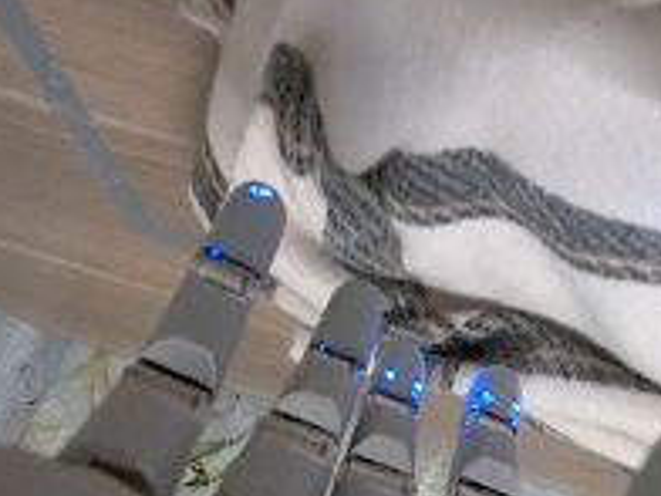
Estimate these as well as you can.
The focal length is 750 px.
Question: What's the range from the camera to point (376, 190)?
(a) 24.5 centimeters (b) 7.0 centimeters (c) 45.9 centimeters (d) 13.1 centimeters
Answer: (a) 24.5 centimeters

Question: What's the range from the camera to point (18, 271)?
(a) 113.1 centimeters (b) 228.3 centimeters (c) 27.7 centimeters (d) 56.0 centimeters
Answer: (d) 56.0 centimeters

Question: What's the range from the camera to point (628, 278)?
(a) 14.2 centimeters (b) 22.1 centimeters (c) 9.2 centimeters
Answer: (b) 22.1 centimeters

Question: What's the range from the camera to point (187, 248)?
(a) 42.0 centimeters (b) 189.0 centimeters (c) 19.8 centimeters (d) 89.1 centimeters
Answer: (a) 42.0 centimeters

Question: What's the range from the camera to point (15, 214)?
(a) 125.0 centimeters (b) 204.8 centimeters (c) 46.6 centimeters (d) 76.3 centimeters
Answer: (c) 46.6 centimeters

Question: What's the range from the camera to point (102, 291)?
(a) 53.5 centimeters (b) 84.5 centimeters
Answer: (a) 53.5 centimeters

